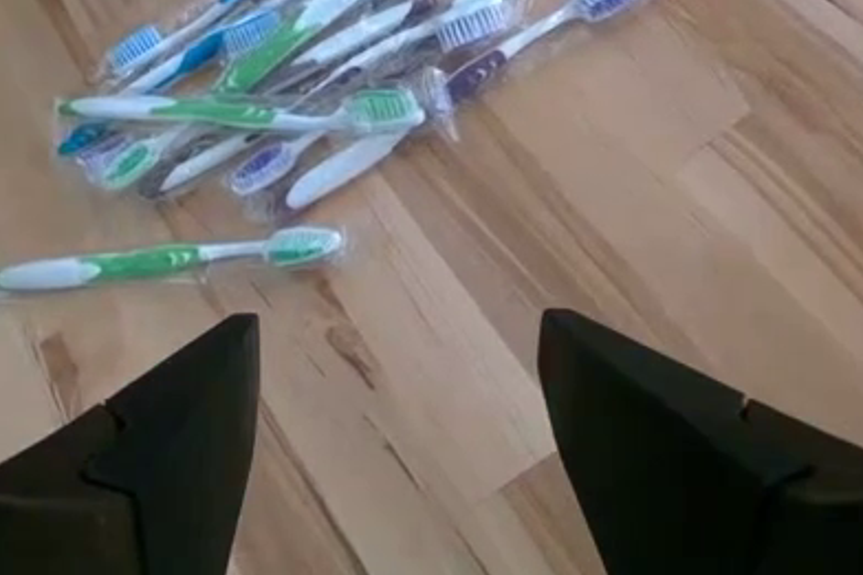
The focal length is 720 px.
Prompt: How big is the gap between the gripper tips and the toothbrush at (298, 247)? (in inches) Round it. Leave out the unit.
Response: 7

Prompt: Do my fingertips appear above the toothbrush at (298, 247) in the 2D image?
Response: no

